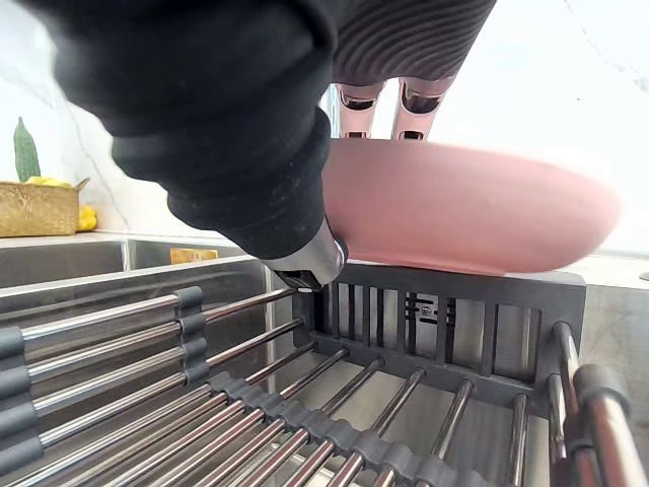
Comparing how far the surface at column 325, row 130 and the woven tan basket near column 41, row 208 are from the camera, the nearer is the surface at column 325, row 130.
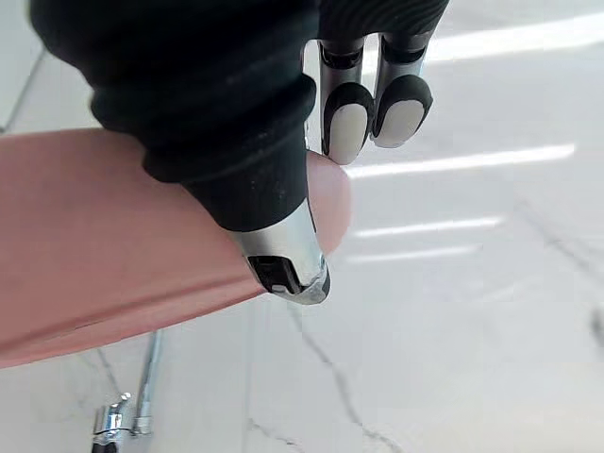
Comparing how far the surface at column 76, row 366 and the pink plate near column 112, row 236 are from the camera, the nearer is the pink plate near column 112, row 236.
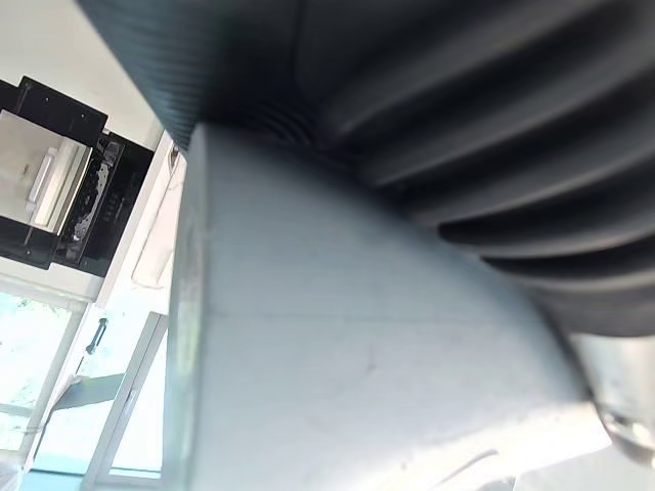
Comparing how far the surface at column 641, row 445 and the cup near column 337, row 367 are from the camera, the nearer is the cup near column 337, row 367.
